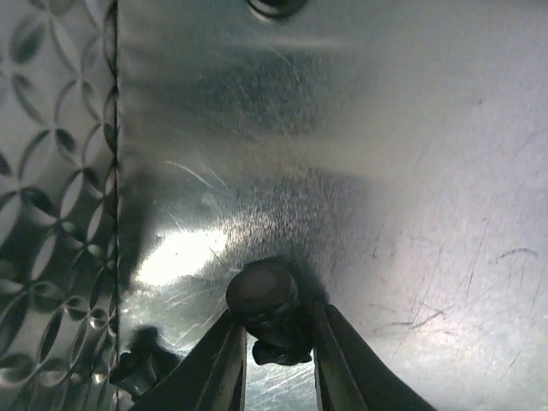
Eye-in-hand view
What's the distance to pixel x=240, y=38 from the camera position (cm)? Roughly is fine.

Around 8 centimeters.

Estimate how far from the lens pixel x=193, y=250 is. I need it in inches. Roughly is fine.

Maybe 4 inches.

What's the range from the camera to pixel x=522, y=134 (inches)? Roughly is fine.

I'd estimate 3 inches.

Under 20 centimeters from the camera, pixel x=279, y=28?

Yes

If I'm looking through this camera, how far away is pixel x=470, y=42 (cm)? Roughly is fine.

8 centimeters.

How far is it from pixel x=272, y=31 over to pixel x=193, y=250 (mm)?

About 59 millimeters.

